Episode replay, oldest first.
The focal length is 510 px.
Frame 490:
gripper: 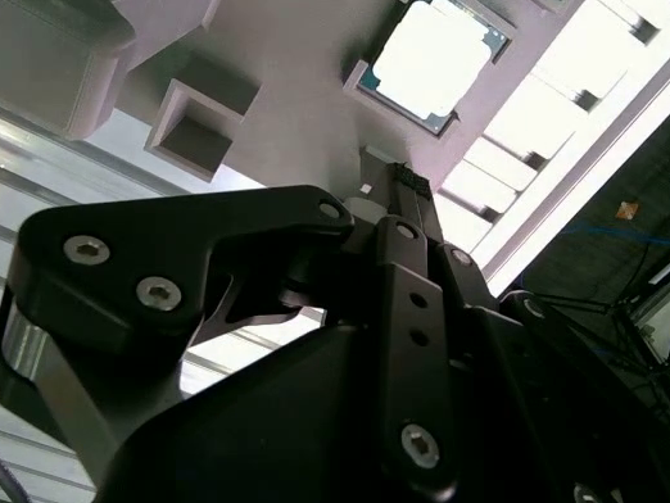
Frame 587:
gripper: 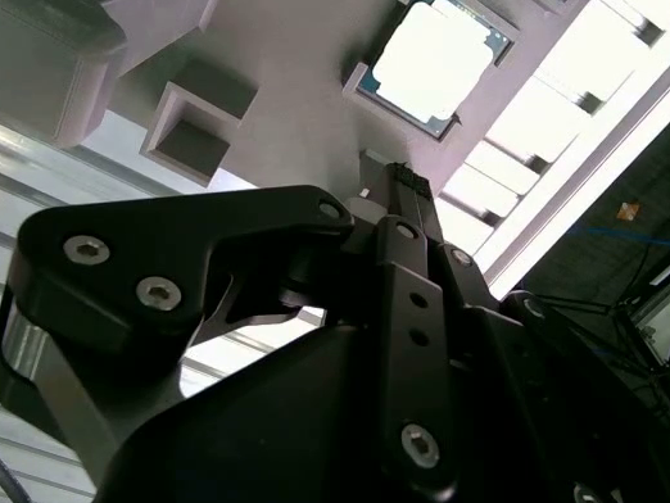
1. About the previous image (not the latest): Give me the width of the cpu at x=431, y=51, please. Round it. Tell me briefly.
From the image, the width of the cpu at x=431, y=51 is estimated at 4 centimeters.
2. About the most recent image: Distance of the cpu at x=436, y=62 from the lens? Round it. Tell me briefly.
The cpu at x=436, y=62 is at a depth of 23 centimeters.
